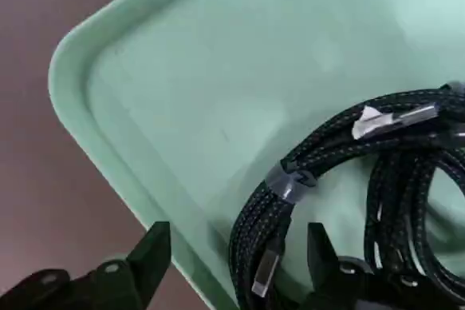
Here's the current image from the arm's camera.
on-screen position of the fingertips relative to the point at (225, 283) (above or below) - above
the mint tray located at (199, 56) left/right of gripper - left
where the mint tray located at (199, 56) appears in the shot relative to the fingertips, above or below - above
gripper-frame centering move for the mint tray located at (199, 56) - 21 millimeters to the left / 88 millimeters up
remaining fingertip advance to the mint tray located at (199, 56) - 14 millimeters
